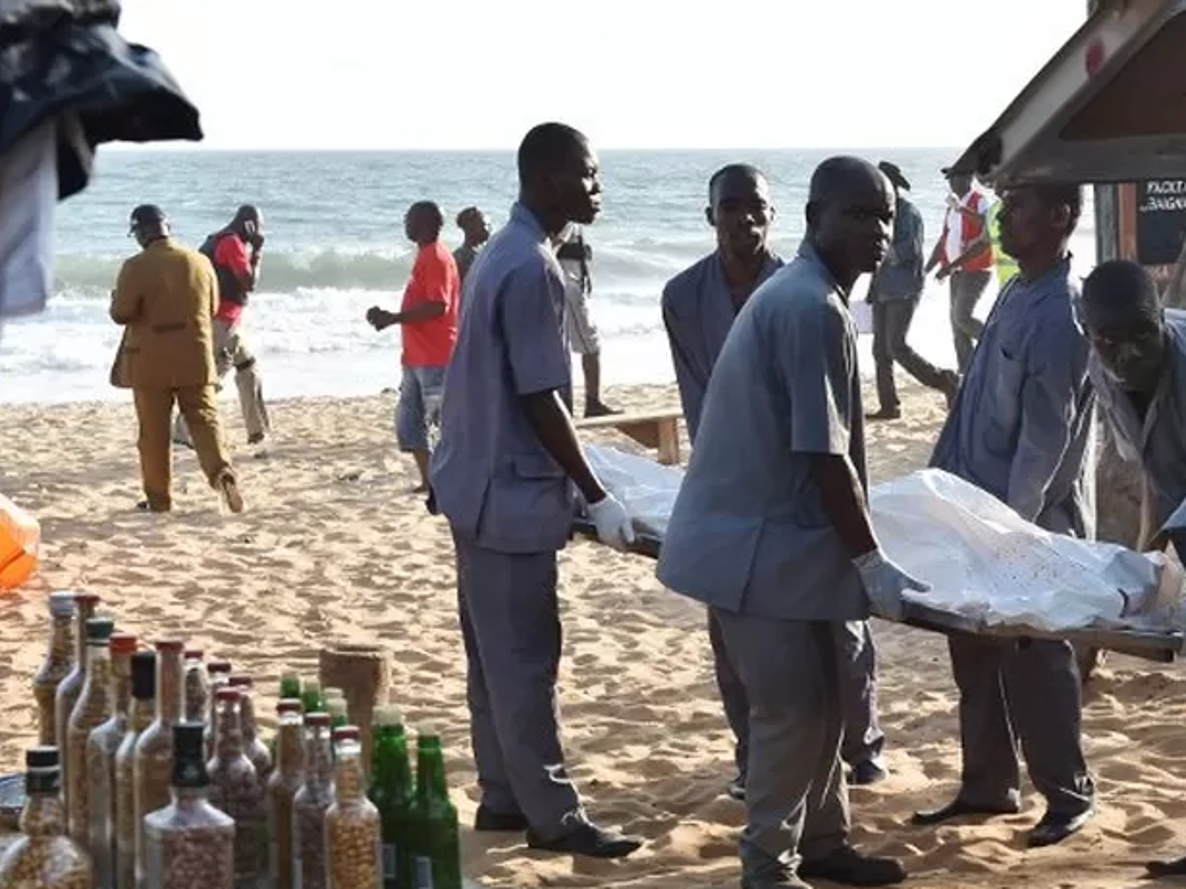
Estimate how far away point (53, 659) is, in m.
4.387
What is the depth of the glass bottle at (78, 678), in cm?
426.6
